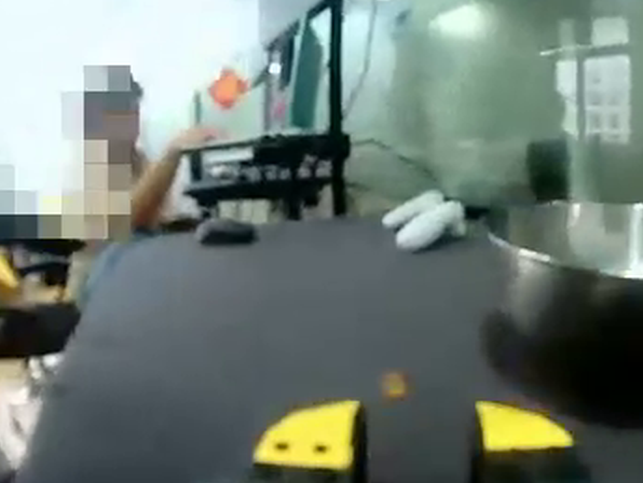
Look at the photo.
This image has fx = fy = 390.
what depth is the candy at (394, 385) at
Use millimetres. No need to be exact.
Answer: 221
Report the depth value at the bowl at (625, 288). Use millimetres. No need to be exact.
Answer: 119
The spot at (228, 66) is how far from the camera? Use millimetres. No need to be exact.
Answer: 3391
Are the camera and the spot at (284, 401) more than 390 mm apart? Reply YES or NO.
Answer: NO
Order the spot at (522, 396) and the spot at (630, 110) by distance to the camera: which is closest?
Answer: spot at (522, 396)
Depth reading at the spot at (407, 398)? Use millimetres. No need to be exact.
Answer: 211
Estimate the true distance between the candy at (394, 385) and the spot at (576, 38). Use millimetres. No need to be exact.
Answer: 638
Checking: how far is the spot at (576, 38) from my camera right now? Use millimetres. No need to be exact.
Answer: 494
